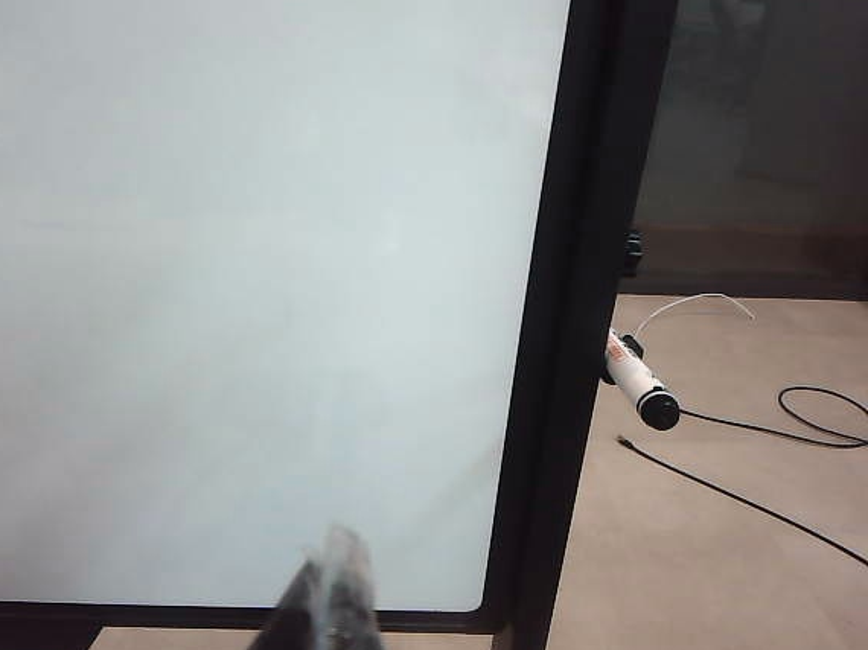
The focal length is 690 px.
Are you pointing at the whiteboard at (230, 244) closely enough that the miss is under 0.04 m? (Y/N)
N
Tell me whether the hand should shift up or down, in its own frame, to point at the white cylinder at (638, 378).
Down
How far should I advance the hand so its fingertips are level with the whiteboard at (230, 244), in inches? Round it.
Approximately 8 in
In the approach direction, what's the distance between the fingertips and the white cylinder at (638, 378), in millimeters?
Approximately 168 mm
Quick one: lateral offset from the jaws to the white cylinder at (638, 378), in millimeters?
109 mm right
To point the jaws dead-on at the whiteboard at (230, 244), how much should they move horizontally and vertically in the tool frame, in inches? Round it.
2 in left; 2 in down
